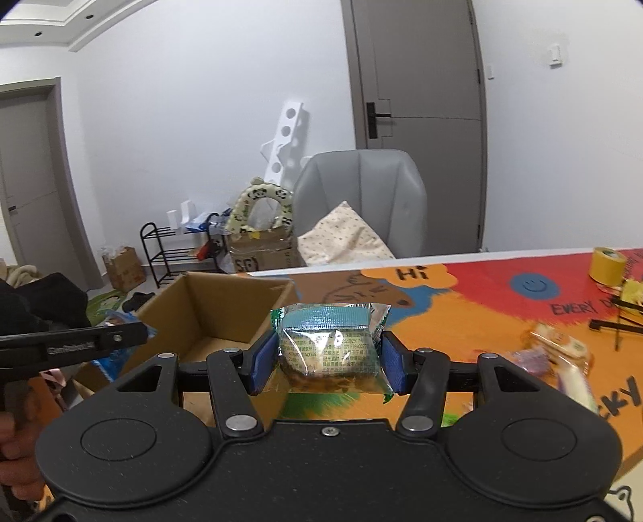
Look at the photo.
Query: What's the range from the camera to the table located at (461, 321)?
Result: 37 cm
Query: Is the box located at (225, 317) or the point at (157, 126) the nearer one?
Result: The box located at (225, 317)
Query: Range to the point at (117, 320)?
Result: 20 cm
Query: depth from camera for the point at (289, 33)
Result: 146 cm
